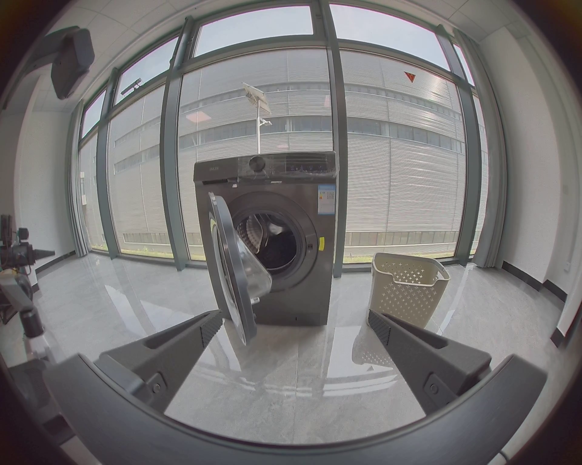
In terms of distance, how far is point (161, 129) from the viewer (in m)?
0.961

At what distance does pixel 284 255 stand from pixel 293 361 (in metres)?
0.483

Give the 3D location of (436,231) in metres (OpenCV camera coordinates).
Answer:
(1.375, -0.009, 1.177)

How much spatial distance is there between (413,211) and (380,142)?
0.645m

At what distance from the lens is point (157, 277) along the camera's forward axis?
1.173m

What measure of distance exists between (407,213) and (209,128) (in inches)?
72.23

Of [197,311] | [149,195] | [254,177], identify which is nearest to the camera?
[254,177]

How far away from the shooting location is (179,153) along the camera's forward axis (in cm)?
117.2

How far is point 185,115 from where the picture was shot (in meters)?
1.068

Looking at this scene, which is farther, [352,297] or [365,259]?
[365,259]

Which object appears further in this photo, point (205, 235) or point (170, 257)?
point (170, 257)

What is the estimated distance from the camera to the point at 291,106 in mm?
1023

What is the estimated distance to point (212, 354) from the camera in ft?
1.856

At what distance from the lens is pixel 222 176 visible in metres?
0.562

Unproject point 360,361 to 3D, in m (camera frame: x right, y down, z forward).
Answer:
(0.296, 0.559, 0.529)

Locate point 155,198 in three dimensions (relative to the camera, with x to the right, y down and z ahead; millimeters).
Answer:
(-1387, -350, 1283)

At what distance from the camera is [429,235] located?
3.925 ft

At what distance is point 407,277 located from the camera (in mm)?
761

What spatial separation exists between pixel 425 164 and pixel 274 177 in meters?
1.323

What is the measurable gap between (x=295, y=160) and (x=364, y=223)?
35.49 inches

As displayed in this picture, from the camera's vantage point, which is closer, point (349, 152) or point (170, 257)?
point (349, 152)

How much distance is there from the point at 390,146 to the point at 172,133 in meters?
1.853

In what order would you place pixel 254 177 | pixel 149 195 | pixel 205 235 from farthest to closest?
pixel 149 195 → pixel 205 235 → pixel 254 177
